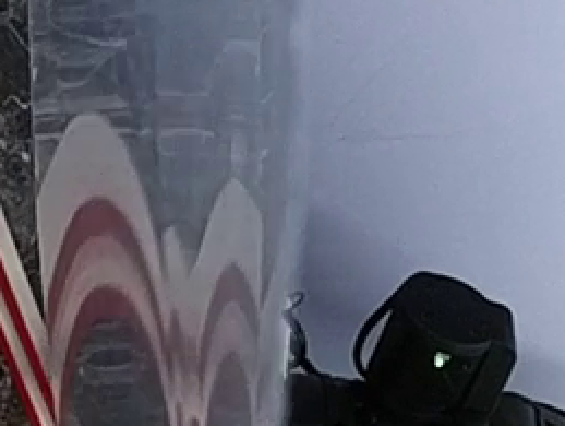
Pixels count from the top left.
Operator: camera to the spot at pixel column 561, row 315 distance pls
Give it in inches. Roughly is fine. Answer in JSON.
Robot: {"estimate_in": 26}
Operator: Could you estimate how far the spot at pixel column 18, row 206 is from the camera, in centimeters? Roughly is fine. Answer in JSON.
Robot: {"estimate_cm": 43}
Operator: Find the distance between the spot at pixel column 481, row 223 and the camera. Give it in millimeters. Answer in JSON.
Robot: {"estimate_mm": 656}
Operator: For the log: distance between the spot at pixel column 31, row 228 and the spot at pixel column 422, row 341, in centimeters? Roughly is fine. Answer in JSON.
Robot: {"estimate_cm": 24}
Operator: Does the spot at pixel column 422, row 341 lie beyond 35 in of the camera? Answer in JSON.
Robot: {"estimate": false}
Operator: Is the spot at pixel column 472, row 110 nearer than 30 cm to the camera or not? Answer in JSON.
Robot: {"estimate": false}
